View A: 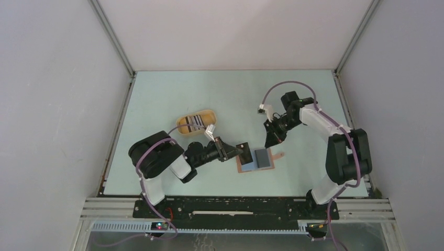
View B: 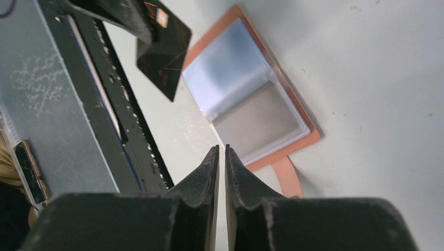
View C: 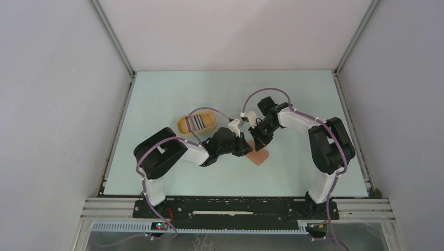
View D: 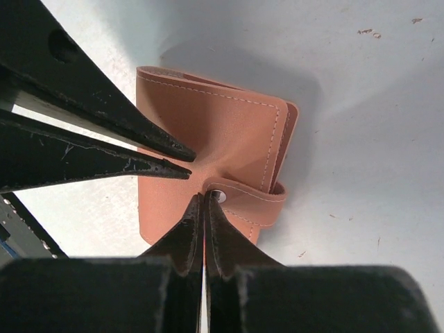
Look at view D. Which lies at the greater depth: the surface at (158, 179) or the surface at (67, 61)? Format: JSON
{"answer": "surface at (158, 179)"}
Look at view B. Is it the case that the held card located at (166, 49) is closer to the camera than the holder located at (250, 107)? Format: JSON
{"answer": true}
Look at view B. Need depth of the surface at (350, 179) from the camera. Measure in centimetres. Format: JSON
{"answer_cm": 21.0}
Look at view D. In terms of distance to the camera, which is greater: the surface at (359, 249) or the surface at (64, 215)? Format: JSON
{"answer": "surface at (64, 215)"}
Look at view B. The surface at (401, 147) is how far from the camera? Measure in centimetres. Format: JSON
{"answer_cm": 18.5}
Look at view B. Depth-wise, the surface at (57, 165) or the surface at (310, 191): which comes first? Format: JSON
{"answer": "surface at (310, 191)"}
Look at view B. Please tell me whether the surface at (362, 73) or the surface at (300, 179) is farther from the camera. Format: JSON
{"answer": "surface at (300, 179)"}
